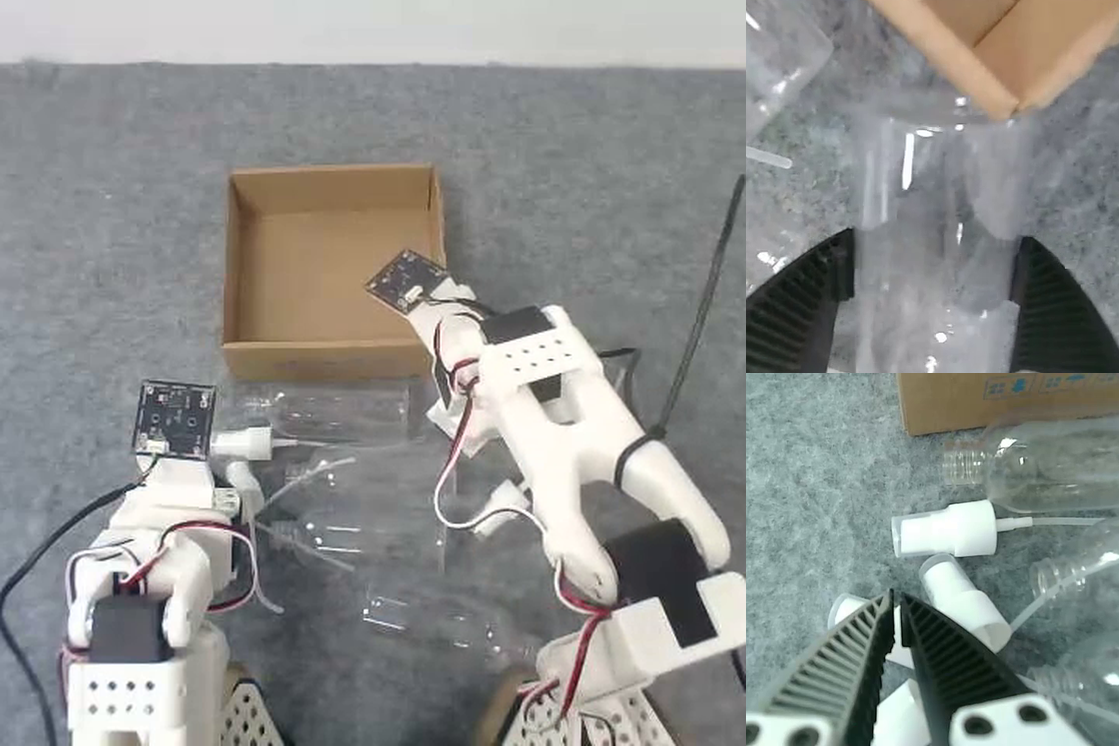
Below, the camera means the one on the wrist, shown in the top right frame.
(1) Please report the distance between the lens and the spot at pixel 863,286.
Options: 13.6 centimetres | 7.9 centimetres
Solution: 13.6 centimetres
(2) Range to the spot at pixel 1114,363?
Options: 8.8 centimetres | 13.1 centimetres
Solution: 8.8 centimetres
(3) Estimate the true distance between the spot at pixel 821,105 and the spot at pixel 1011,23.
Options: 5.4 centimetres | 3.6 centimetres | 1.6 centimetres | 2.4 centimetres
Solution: 5.4 centimetres
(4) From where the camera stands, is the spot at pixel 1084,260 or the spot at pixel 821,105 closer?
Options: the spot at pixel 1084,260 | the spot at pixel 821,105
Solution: the spot at pixel 821,105
